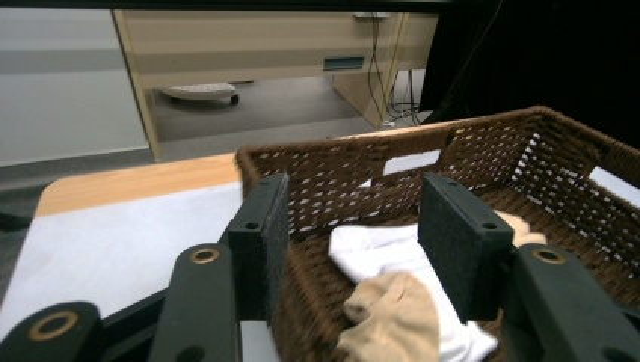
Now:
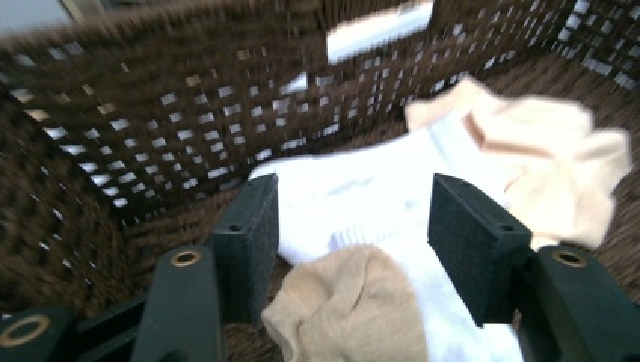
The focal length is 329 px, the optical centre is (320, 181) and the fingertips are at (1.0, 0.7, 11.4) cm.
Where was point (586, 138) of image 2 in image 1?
[526, 236]
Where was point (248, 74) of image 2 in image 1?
[344, 175]
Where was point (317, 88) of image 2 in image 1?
[376, 187]
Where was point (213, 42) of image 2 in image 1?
[336, 158]
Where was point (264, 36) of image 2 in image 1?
[357, 159]
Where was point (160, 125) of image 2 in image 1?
[296, 194]
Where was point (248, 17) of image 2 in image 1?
[354, 149]
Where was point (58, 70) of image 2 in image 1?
[273, 161]
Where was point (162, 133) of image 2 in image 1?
[295, 198]
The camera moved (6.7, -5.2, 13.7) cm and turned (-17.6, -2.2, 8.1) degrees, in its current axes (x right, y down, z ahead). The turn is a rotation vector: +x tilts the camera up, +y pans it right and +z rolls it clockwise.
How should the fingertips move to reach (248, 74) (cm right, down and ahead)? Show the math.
In image 1: (344, 175)
Lens distortion: small
With the camera's turn undone = (344, 175) rotated by (17.6, 2.2, -8.1) degrees = (350, 66)
Parallax in x = 350 − 248 = 102 px
Pixels from centre = 350 − 320 = 30 px
Depth = (focal length × move right − pixels from centre × move ahead) ÷ parallax = (329 × 6.7 − 30 × 13.7) ÷ 102 = (2204.3 − 411) ÷ 102 = 1793.3 ÷ 102 = 17.6 cm
Right of the camera = (x − centre x) × depth ÷ focal length = (248 − 320) × 17.6 ÷ 329 = -3.9 cm
Down from the camera = (y − centre y) × depth ÷ focal length = (74 − 181) × 17.6 ÷ 329 = -5.7 cm
Offset = (right, down, depth) − fingertips = (-3.9, -5.7, 17.6) − (1.0, 0.7, 11.4) = (-4.9, -6.4, 6.2) cm
Between the fingers? no
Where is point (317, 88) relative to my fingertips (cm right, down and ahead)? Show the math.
In image 1: (376, 187)
Lens distortion: small
With the camera's turn undone = (376, 187) rotated by (17.6, 2.2, -8.1) degrees = (385, 74)
Parallax in x = 385 − 317 = 68 px
Pixels from centre = 385 − 320 = 65 px
Depth = (focal length × move right − pixels from centre × move ahead) ÷ parallax = (329 × 6.7 − 65 × 13.7) ÷ 68 = (2204.3 − 890.5) ÷ 68 = 1313.8 ÷ 68 = 19.3 cm
Right of the camera = (x − centre x) × depth ÷ focal length = (317 − 320) × 19.3 ÷ 329 = -0.2 cm
Down from the camera = (y − centre y) × depth ÷ focal length = (88 − 181) × 19.3 ÷ 329 = -5.5 cm
Offset = (right, down, depth) − fingertips = (-0.2, -5.5, 19.3) − (1.0, 0.7, 11.4) = (-1.2, -6.2, 7.9) cm
Between the fingers? no
